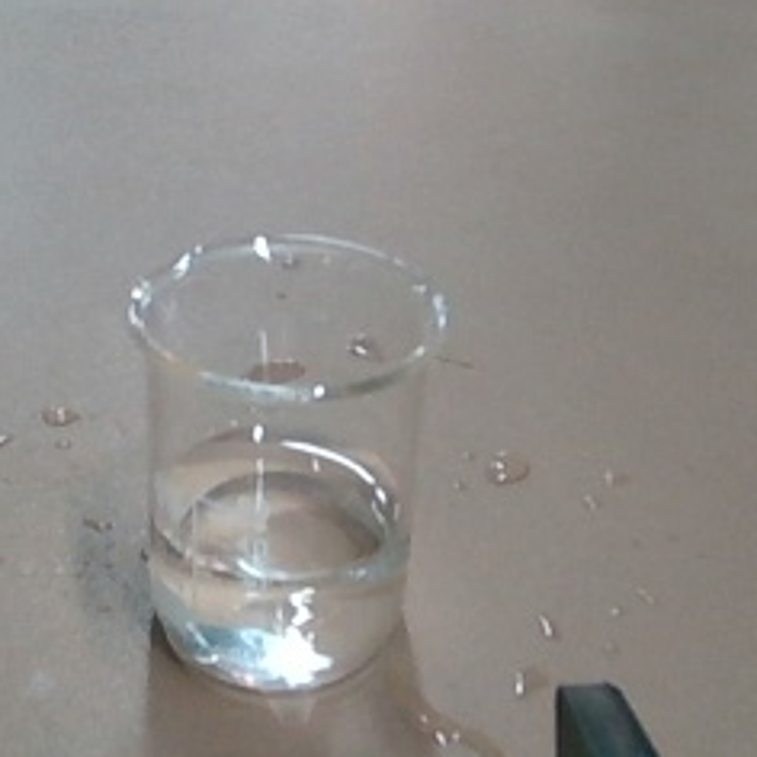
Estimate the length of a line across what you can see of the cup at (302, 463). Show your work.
Real span ≈ 4.5 cm
Endpoints: (152, 463), (412, 463)
Span in pixels = 412 - 152 = 260 px
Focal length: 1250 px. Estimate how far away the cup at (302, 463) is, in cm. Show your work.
Depth = focal length · real span / span in pixels = 1250 · 4.5 / 260 = 21.6 cm
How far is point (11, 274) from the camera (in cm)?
33.3
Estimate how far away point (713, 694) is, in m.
0.211
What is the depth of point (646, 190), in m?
0.393
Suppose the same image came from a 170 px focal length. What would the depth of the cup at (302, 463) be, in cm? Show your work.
Depth = focal length · real span / span in pixels = 170 · 4.5 / 260 = 2.9 cm
